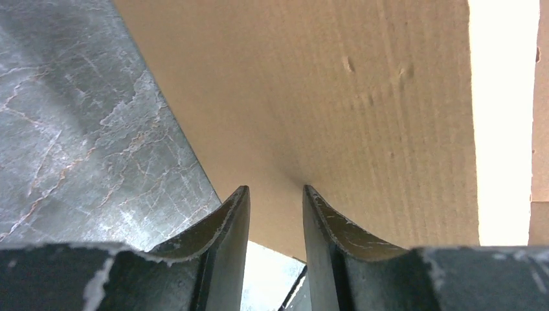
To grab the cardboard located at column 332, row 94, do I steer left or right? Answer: Right
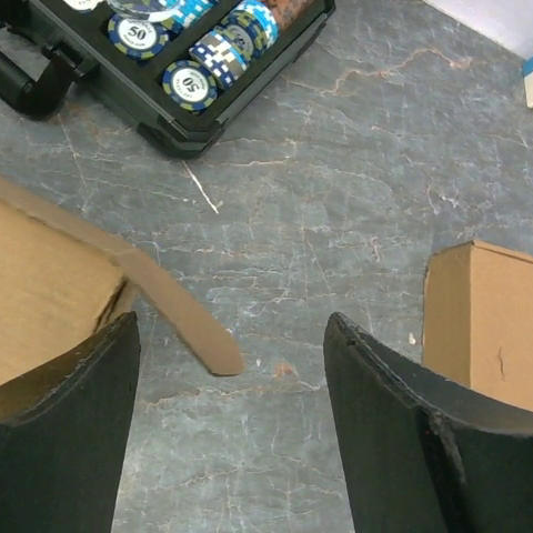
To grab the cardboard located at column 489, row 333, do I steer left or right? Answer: Right
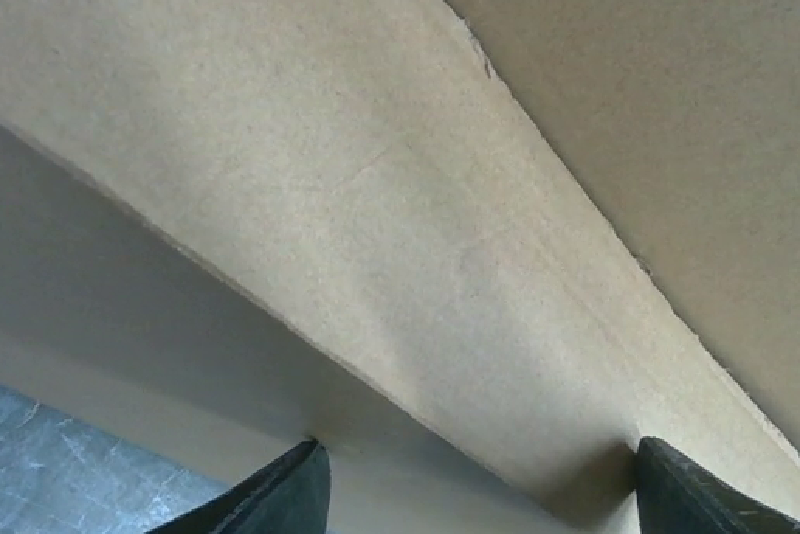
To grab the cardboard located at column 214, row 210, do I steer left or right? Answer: Left
